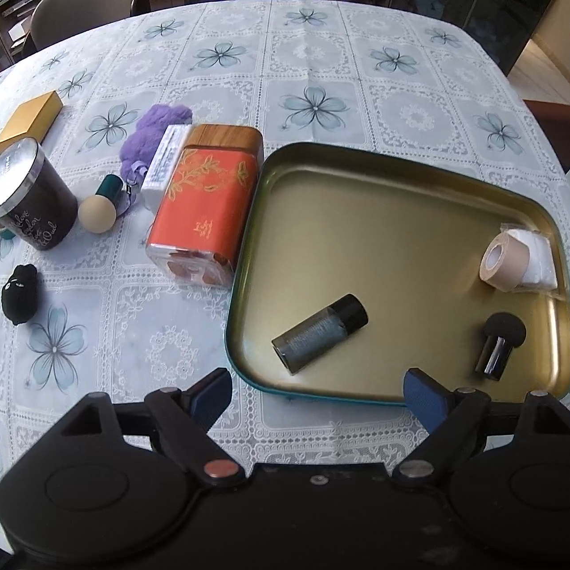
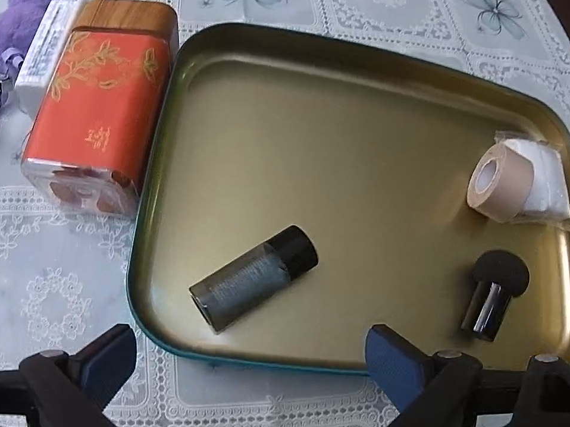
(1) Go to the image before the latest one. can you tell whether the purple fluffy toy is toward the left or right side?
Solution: left
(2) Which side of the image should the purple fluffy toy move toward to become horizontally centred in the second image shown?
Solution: right
